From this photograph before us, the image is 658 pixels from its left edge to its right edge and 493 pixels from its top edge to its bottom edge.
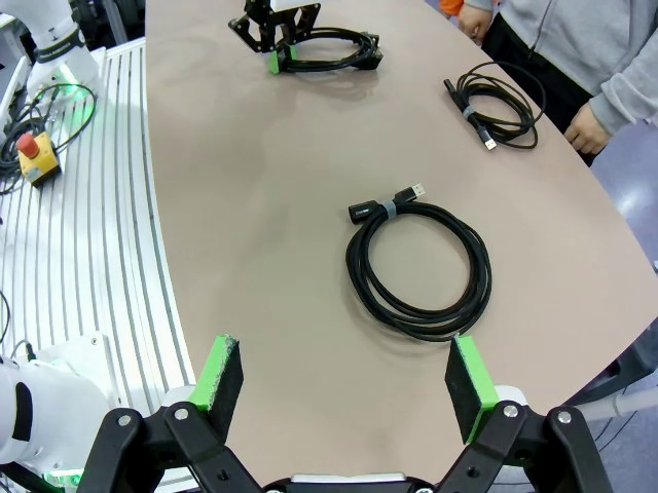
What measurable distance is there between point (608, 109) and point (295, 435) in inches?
28.04

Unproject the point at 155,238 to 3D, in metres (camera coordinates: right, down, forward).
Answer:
(-0.273, -0.025, 0.540)

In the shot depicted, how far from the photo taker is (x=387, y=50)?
56.2 cm

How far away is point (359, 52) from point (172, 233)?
1.214ft

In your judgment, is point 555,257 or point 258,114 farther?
point 258,114

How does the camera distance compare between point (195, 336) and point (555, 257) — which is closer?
point (195, 336)

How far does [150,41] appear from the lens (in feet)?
1.855

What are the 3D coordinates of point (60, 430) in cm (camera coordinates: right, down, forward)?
(-29.6, 19.3, 29.9)

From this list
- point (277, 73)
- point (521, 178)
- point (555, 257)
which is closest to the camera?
point (555, 257)

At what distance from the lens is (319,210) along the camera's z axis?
0.404 meters

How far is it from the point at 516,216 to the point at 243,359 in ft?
1.148

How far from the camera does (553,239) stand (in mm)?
406

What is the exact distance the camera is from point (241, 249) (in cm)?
37.7

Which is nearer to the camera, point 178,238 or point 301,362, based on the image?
point 301,362

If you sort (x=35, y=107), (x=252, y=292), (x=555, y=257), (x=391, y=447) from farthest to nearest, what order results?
(x=35, y=107)
(x=555, y=257)
(x=252, y=292)
(x=391, y=447)

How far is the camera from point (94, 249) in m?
0.528

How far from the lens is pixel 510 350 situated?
34.2 cm

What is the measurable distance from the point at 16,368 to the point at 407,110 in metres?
0.574

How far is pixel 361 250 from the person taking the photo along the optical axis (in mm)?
370

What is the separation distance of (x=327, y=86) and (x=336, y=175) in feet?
0.552

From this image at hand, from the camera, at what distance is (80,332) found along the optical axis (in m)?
0.464

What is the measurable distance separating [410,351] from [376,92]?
363 mm

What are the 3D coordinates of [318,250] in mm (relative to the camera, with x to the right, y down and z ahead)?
(-13, -5, 381)
